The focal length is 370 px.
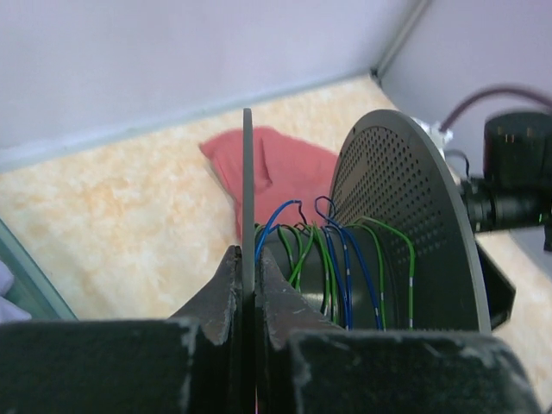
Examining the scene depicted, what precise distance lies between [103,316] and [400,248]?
1.469 feet

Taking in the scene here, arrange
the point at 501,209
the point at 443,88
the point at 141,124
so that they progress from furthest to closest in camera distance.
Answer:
the point at 443,88
the point at 141,124
the point at 501,209

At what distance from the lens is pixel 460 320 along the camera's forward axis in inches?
4.95

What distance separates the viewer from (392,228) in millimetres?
166

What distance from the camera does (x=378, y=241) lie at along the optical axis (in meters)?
0.17

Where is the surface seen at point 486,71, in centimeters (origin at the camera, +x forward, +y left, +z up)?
(77.4, -42.2, 27.3)

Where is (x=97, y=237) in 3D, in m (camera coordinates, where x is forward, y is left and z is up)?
(0.532, 0.265, -0.045)

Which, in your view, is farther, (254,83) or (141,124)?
(254,83)

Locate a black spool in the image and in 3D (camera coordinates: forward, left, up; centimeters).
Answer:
(405,225), at (15.7, -5.3, -0.8)

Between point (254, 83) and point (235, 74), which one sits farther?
point (254, 83)

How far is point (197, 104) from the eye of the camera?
71.5 centimetres

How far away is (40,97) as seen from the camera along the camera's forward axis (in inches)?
20.53

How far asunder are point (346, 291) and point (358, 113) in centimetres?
73.2

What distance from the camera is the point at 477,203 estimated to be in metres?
0.38

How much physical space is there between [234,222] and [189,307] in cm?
52.6

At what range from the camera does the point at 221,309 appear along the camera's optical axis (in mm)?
83

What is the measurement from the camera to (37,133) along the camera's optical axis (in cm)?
56.9

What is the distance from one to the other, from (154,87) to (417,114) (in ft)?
2.08
